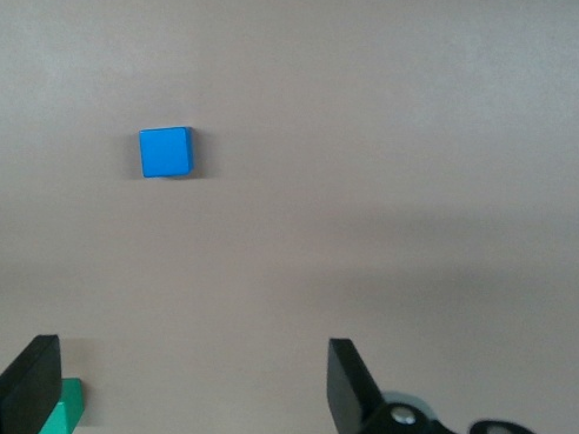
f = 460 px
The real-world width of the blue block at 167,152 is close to 5 cm.
